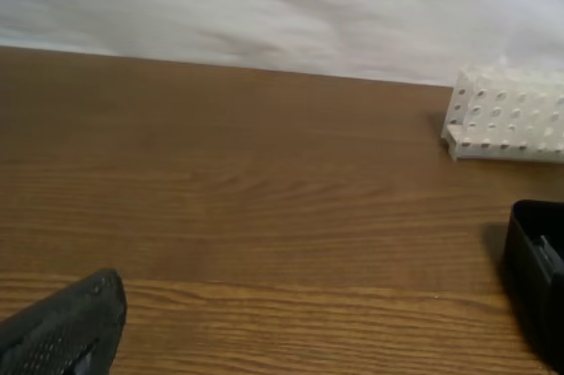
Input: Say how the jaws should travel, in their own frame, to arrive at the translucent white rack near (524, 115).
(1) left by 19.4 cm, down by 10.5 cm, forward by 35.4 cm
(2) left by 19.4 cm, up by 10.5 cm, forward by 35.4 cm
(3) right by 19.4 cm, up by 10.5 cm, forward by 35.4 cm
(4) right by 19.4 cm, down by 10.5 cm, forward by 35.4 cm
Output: (4) right by 19.4 cm, down by 10.5 cm, forward by 35.4 cm
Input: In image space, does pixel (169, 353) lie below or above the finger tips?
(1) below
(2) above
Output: (1) below
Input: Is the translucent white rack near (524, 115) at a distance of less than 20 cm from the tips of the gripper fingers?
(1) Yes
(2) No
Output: (2) No
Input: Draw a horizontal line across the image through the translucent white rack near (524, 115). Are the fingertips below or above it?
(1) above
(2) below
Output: (2) below
